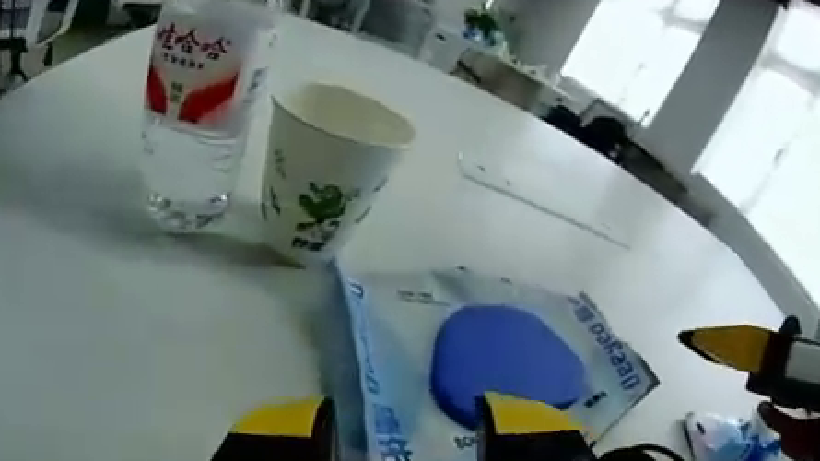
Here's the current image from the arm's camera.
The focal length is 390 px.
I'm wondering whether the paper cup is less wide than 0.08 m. yes
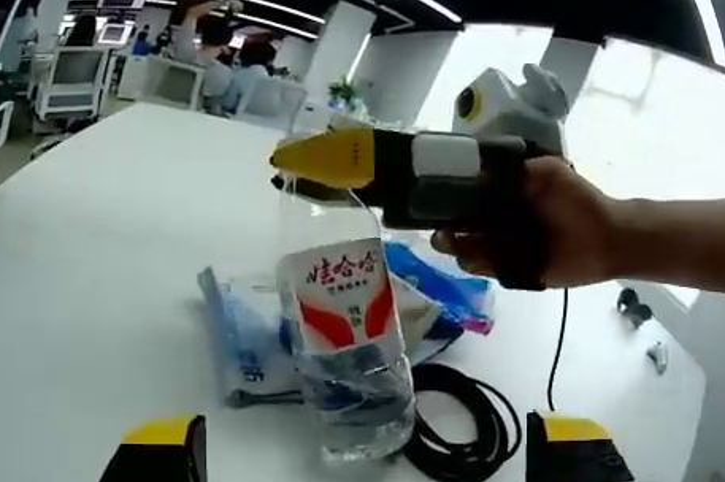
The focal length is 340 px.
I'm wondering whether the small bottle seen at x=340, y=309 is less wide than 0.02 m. no
